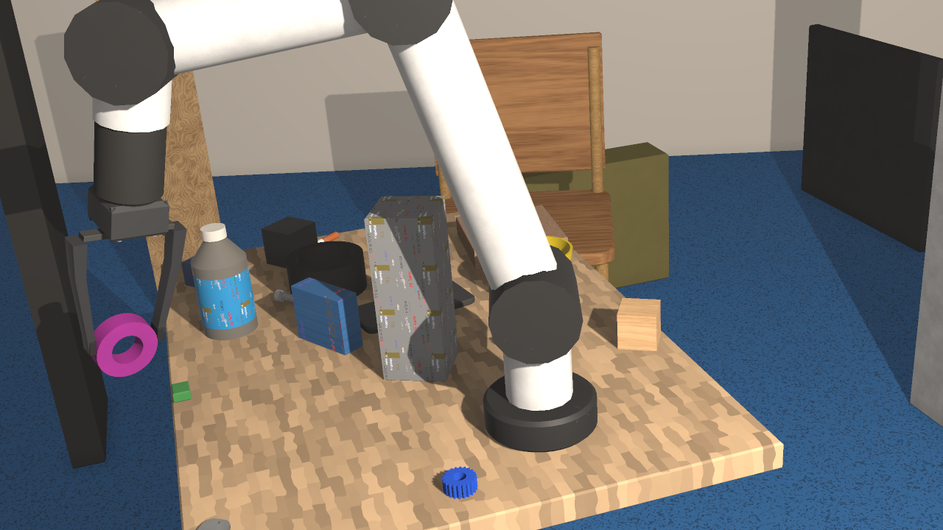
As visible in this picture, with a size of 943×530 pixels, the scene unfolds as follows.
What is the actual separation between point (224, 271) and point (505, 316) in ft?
1.458

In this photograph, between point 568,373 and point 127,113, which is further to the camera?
point 568,373

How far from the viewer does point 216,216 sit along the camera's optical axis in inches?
124.08

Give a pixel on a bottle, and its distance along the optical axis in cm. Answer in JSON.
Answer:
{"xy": [223, 285], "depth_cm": 128.9}

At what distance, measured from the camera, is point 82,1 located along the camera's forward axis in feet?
13.992

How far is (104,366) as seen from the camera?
1048mm

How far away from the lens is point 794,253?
10.933 feet

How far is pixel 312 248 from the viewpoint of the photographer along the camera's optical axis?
4.752ft

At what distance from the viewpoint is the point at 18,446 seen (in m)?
2.623

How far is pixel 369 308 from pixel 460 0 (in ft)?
9.797

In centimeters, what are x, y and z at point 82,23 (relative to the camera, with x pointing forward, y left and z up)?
(87.4, 31.9, 19.8)

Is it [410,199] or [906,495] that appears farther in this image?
[906,495]

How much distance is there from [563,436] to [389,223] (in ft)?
0.936

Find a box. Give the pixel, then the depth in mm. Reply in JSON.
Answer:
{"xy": [327, 315], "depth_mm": 1250}

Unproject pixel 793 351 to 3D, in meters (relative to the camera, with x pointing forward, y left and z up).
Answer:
(2.764, -0.836, -0.224)

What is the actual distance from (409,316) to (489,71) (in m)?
1.491

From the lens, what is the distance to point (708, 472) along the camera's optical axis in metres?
1.009

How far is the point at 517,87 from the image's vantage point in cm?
255.9

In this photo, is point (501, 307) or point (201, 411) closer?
point (501, 307)
